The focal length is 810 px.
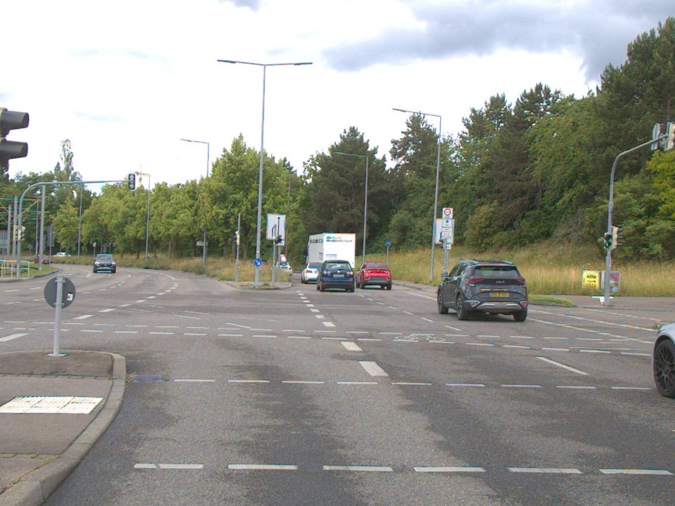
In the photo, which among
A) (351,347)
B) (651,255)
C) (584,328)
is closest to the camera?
(351,347)

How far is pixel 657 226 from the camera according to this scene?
48.7m

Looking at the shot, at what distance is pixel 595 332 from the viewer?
1908 cm

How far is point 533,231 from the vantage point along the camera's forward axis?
225ft

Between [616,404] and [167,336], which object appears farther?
[167,336]

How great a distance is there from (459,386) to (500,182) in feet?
205

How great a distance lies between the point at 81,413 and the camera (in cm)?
759

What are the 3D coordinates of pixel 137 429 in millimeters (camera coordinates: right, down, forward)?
(-1786, 1507, 7186)

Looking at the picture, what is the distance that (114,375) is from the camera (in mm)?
10043

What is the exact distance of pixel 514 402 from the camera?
8.99 meters

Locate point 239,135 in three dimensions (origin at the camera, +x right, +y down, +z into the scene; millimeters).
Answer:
(-7675, -8707, 63111)

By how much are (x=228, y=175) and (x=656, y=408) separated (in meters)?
55.2

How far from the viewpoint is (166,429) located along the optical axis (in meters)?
7.24

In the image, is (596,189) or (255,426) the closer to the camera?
(255,426)

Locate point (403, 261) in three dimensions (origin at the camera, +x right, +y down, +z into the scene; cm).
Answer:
(628, 76, 7861)

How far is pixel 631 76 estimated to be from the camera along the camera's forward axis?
5568 cm

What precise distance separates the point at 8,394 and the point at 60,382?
3.06 feet

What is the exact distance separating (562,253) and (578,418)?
53.6 meters

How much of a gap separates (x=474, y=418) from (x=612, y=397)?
2424mm

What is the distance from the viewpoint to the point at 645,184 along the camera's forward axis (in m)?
49.9

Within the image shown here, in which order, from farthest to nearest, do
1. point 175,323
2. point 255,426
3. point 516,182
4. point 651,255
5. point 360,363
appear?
point 516,182, point 651,255, point 175,323, point 360,363, point 255,426

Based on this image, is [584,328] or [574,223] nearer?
[584,328]

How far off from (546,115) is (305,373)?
5313 centimetres
